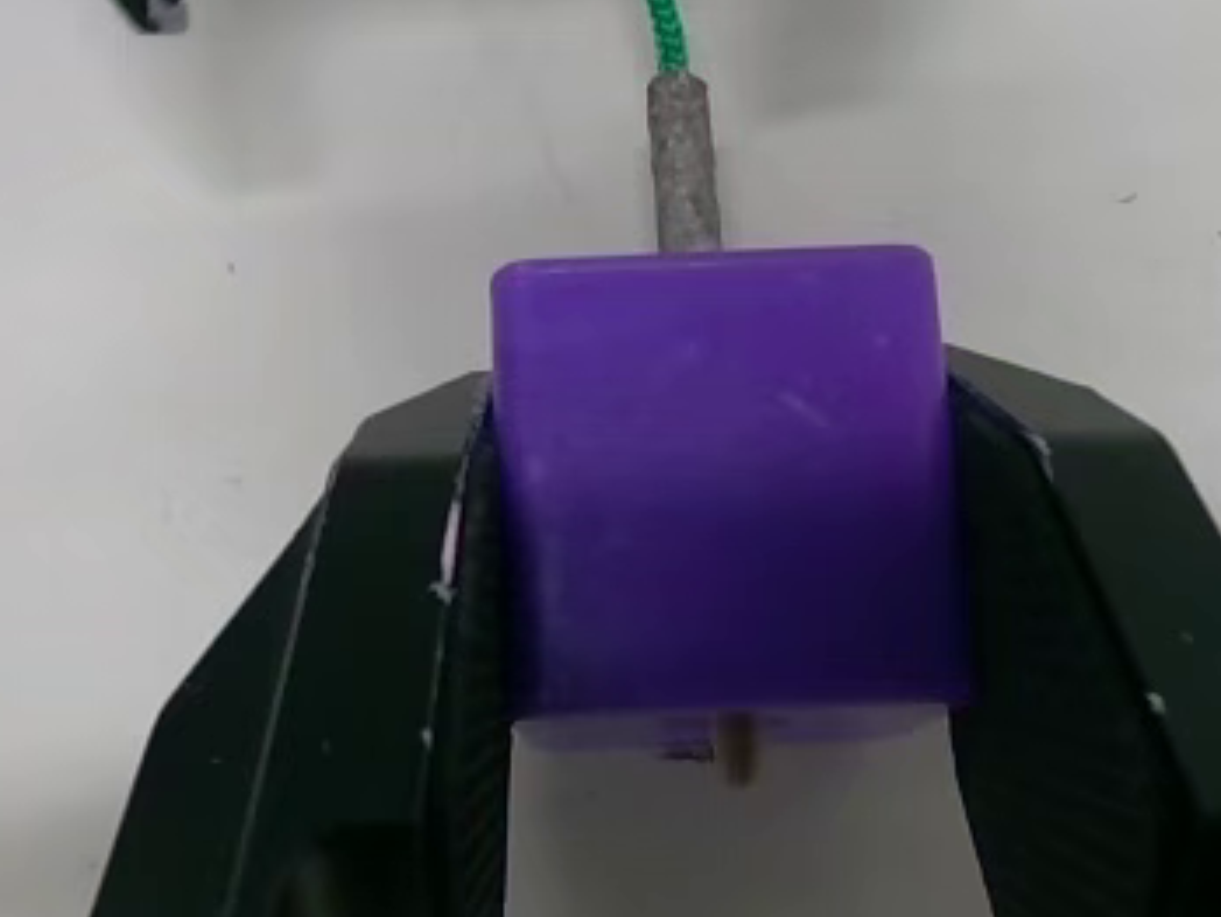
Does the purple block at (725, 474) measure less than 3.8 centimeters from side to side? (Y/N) Y
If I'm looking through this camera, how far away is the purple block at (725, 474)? Close to 81 millimeters.
